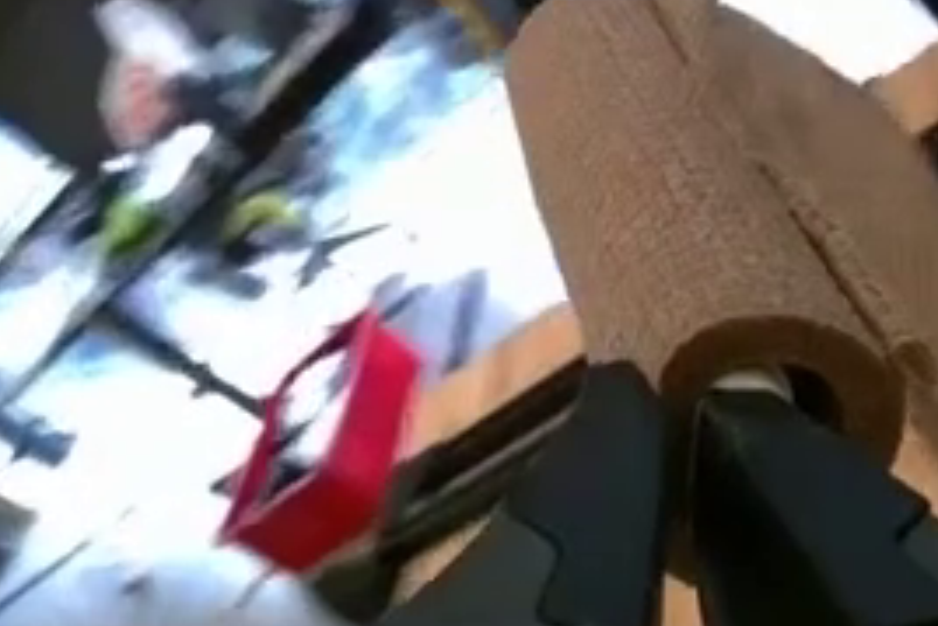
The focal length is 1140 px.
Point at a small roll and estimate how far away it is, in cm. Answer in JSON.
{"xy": [705, 295], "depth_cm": 10.6}
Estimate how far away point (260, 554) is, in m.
2.734
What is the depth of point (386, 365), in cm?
291.4
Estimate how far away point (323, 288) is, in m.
3.752
